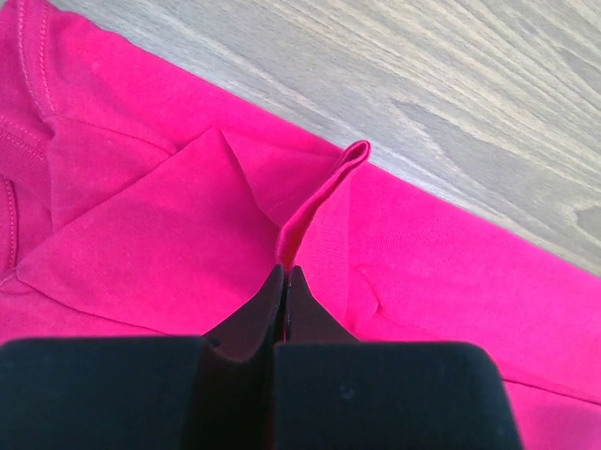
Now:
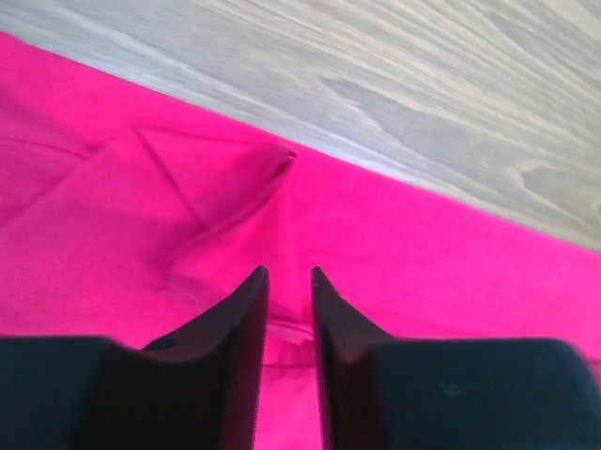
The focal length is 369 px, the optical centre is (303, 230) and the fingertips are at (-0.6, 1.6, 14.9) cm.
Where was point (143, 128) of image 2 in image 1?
[225, 131]
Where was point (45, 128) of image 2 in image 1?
[140, 124]
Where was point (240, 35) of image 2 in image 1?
[323, 52]
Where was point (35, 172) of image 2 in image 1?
[126, 163]
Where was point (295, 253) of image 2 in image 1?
[349, 266]
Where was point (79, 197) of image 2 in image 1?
[162, 190]
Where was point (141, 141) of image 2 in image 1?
[222, 141]
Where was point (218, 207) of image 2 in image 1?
[284, 212]
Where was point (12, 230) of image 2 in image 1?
[99, 215]
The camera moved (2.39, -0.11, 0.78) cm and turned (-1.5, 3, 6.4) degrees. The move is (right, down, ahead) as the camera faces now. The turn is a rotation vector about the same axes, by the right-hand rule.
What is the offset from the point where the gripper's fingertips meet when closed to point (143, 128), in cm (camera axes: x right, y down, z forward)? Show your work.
In image 1: (225, 131)
Lens distortion: small
With the camera's turn undone = (225, 131) rotated by (1.5, -3, -6.4) degrees = (193, 130)
Parallax in x = 193 - 143 = 50 px
Pixels from centre = 193 - 303 = -110 px
Depth = (focal length * move right - pixels from centre * move ahead) / parallax = (369 * 2.39 - (-110) * 0.78) / 50 = (881.91 - (-85.8)) / 50 = 967.71 / 50 = 19.4 cm
Right of the camera = (x - centre x) * depth / focal length = (143 - 303) * 19.4 / 369 = -8.4 cm
Down from the camera = (y - centre y) * depth / focal length = (128 - 230) * 19.4 / 369 = -5.4 cm
From the fingertips = (right, down, depth) - fingertips = (-8.4, -5.4, 19.4) - (-0.6, 1.6, 14.9) = (-7.8, -7.0, 4.5) cm
Between the fingers? no
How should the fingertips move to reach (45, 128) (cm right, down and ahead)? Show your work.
In image 1: (140, 124)
Lens distortion: small
With the camera's turn undone = (140, 124) rotated by (1.5, -3, -6.4) degrees = (103, 131)
Parallax in x = 103 - 45 = 58 px
Pixels from centre = 103 - 303 = -200 px
Depth = (focal length * move right - pixels from centre * move ahead) / parallax = (369 * 2.39 - (-200) * 0.78) / 58 = (881.91 - (-156)) / 58 = 1037.91 / 58 = 17.9 cm
Right of the camera ≈ -12.7 cm
Down from the camera ≈ -5.0 cm
From the fingertips = (right, down, depth) - fingertips = (-12.7, -5.0, 17.9) - (-0.6, 1.6, 14.9) = (-12.1, -6.6, 3.0) cm
Between the fingers? no
